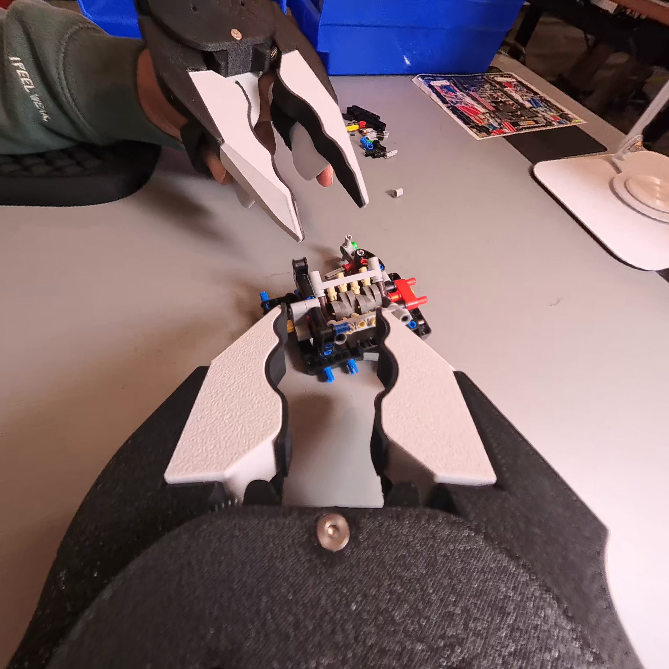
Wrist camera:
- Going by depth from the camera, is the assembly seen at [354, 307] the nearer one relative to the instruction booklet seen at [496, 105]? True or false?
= True.
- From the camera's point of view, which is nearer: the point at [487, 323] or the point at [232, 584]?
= point at [232, 584]
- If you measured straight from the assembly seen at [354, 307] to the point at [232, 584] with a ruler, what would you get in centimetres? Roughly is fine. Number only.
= 14
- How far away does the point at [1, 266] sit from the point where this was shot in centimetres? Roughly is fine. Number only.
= 19
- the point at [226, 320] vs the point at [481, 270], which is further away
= point at [481, 270]
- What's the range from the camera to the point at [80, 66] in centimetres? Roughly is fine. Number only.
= 20
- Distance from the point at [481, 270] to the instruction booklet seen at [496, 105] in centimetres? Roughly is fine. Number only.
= 34
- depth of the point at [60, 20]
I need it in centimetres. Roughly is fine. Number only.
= 19
